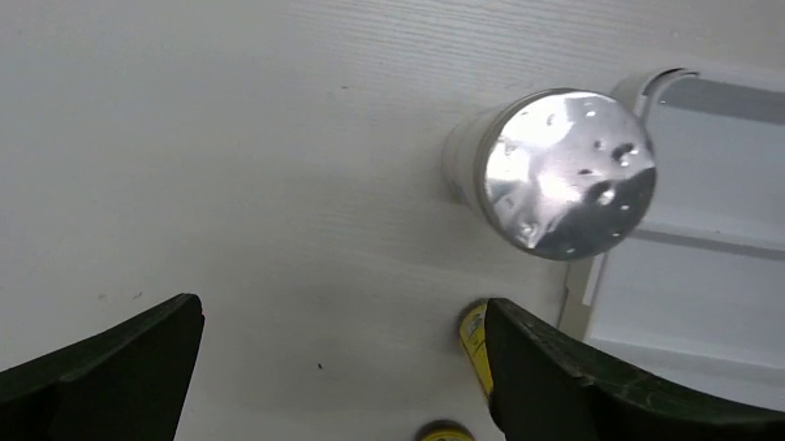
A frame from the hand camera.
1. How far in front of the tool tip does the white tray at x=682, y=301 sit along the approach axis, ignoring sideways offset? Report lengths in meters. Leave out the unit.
0.096
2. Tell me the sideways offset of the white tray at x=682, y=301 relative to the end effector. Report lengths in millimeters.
208 to the right
